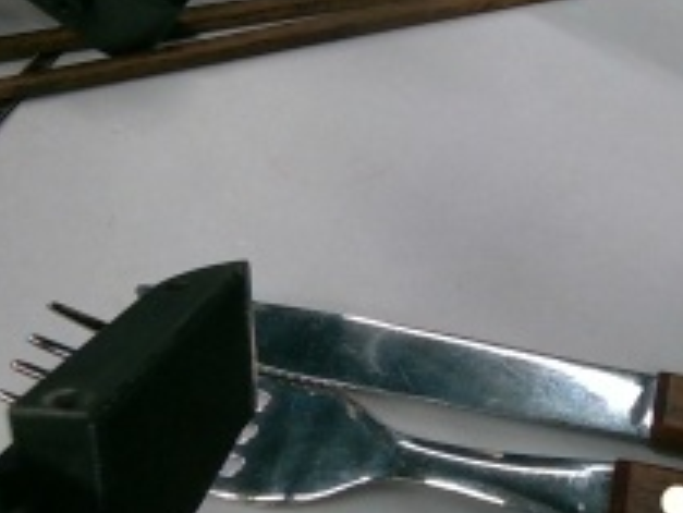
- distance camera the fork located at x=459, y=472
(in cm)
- Roughly 12.3 centimetres from the viewpoint.
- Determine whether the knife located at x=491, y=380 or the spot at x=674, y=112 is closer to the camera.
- The knife located at x=491, y=380, by the look of it.
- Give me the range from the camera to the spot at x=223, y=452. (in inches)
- The depth is 3.3 inches.
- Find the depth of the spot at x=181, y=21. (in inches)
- Around 8.5 inches.
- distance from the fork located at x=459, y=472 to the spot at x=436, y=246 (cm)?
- Around 5.1 centimetres.
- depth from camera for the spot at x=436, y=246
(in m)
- The depth is 0.156 metres.
